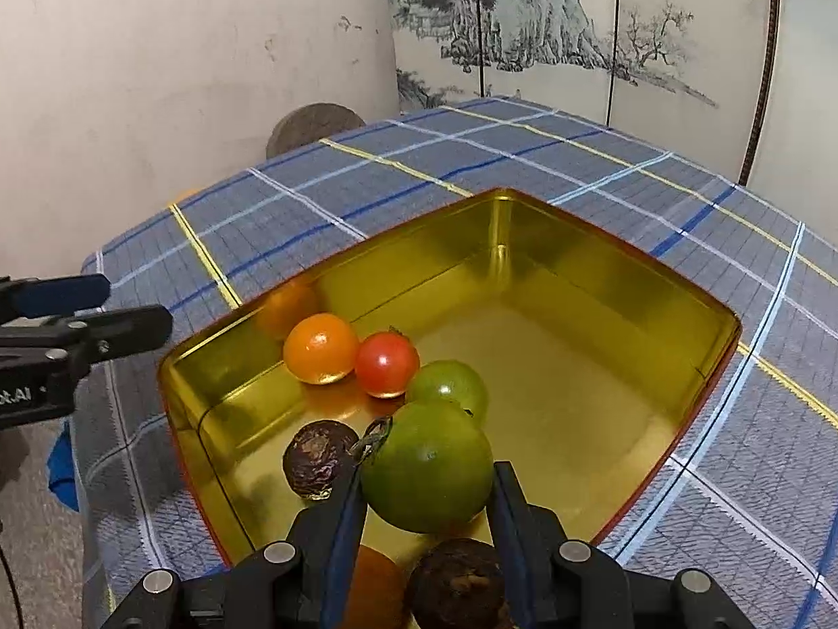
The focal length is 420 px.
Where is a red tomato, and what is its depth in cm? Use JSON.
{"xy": [386, 363], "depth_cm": 18.8}
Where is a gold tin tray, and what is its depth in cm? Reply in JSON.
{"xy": [631, 260], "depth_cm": 20.4}
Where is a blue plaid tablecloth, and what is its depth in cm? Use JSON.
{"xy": [766, 348], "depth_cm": 20.8}
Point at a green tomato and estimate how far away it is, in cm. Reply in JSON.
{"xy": [429, 476], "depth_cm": 9.8}
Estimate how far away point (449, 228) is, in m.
0.244
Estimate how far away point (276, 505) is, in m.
0.170
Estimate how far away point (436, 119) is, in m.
0.522
